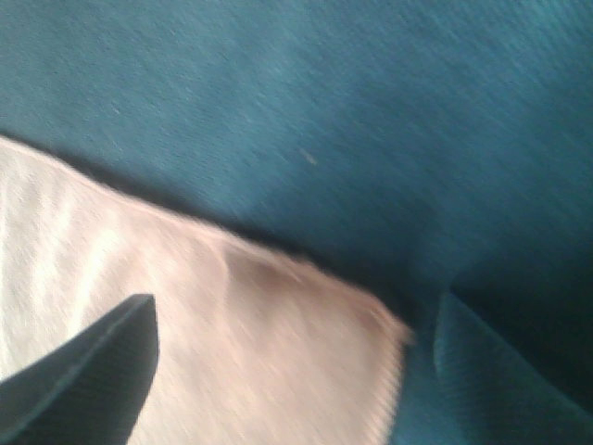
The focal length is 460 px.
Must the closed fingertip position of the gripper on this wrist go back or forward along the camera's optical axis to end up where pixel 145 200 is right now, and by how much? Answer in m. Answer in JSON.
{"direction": "forward", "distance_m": 0.031}

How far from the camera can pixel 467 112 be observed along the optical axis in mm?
108

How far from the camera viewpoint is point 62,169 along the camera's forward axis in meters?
0.167

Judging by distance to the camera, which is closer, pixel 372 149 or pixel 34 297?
pixel 372 149

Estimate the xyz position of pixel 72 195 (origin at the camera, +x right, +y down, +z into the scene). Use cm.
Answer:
(-8.0, -0.4, 16.7)

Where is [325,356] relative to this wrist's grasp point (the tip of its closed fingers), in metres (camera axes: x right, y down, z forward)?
(0.008, 0.010, 0.007)

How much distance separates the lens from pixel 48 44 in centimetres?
16.3

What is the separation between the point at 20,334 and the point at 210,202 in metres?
0.108

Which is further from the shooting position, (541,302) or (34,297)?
(34,297)

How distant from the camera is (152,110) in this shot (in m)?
0.146

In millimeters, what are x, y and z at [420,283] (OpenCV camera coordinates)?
(31, 19, 116)

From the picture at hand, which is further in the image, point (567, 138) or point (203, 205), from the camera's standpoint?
point (203, 205)

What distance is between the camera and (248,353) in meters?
0.138

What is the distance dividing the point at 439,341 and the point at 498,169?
0.148ft

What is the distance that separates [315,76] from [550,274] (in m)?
0.073

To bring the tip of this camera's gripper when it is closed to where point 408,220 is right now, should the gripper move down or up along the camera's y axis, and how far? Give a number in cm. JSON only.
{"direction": "up", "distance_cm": 2.8}

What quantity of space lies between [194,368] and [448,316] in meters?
0.081

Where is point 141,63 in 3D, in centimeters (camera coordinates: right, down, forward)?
(-4.9, -4.5, 14.6)

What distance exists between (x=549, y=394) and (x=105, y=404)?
0.257 feet

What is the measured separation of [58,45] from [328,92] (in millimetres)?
102

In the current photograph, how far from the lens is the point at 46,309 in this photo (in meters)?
0.177

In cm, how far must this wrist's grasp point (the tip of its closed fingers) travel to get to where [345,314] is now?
1.4

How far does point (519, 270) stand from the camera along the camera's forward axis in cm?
10.6

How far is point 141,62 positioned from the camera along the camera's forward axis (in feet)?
0.479

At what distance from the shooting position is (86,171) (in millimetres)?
162
